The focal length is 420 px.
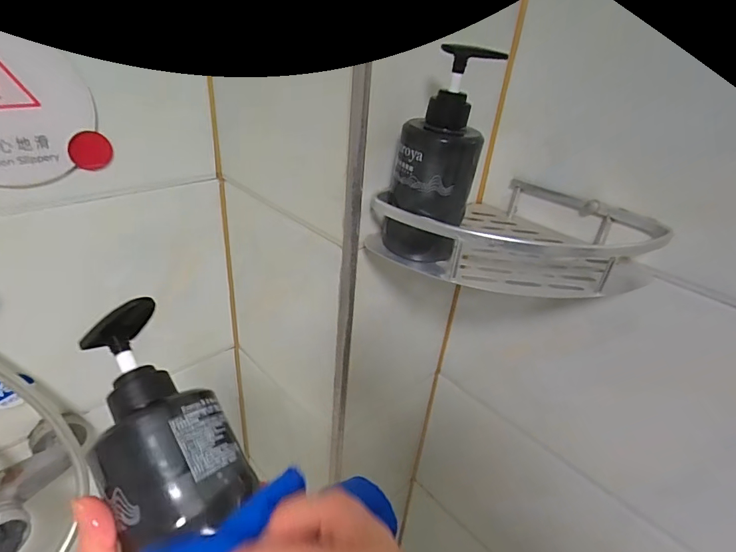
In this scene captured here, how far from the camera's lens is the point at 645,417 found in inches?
19.22

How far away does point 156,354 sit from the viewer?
560 millimetres

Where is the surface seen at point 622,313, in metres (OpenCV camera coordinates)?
(0.270, 0.040, 0.449)

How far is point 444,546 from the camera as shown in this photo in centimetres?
78.1

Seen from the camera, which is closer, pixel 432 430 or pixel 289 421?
pixel 289 421

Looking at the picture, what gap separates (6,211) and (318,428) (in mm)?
446

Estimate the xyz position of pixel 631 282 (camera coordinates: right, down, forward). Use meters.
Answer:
(0.260, 0.006, 0.418)

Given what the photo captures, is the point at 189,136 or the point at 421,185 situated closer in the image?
the point at 421,185

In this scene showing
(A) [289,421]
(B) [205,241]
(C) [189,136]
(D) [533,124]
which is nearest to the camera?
(D) [533,124]

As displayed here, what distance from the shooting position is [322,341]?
508mm

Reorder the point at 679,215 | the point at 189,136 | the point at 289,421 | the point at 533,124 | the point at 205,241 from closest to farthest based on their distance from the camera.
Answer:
the point at 679,215 → the point at 533,124 → the point at 189,136 → the point at 205,241 → the point at 289,421

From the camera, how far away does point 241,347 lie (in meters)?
0.712

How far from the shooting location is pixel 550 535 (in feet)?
2.000

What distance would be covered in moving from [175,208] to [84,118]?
13.9 centimetres

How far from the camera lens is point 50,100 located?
408 millimetres

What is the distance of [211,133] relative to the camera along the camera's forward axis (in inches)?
21.02

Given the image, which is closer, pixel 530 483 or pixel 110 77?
pixel 110 77

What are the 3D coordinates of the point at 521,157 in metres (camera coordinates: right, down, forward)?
(0.177, -0.136, 0.486)

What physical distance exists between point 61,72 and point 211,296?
31.7 cm

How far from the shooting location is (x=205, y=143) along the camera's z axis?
1.752ft

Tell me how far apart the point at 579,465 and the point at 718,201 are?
37.1cm

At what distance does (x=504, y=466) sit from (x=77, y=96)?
2.409 ft

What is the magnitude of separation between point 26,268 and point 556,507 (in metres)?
0.746
